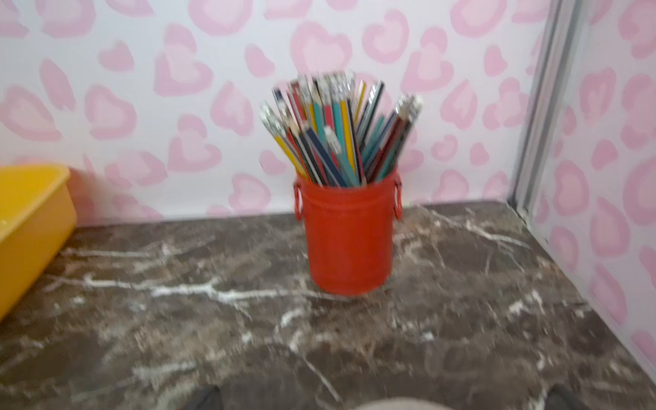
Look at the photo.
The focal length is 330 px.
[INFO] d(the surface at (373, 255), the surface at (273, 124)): 0.148 m.
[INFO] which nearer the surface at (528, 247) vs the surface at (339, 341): The surface at (339, 341).
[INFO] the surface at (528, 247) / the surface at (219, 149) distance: 0.414 m.
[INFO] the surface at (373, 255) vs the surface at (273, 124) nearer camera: The surface at (273, 124).
